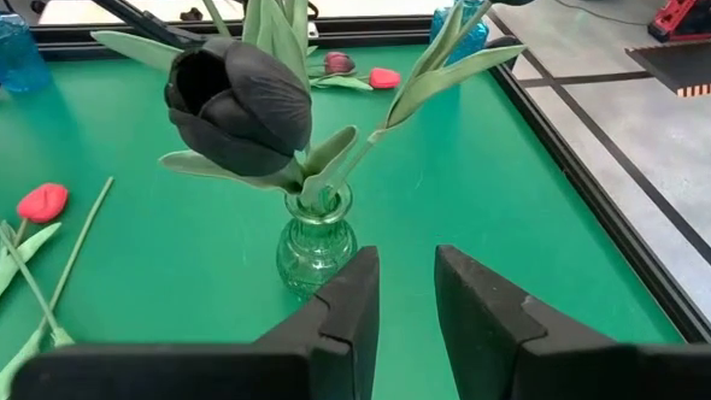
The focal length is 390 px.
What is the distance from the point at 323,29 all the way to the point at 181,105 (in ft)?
2.164

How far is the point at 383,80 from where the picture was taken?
60.0 cm

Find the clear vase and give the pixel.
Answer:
(315, 251)

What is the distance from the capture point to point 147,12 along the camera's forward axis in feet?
1.877

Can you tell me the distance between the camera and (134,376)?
0.034 meters

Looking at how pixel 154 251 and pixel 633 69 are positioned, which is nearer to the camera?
pixel 154 251

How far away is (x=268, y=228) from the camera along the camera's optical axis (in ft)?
1.411

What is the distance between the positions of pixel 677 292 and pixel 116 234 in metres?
0.593

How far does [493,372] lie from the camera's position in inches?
2.79

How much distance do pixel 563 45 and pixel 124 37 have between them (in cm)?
299.3

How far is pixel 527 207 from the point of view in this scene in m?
0.480

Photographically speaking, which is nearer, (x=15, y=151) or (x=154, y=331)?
(x=154, y=331)

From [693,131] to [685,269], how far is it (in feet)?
3.344

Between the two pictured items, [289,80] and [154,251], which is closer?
[289,80]

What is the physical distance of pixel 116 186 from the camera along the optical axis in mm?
447

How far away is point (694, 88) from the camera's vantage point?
2.325 metres

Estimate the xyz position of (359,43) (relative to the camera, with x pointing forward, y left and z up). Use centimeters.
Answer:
(67.7, -0.8, 26.9)

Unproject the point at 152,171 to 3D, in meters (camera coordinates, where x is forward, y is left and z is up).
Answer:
(0.465, 0.238, 0.033)
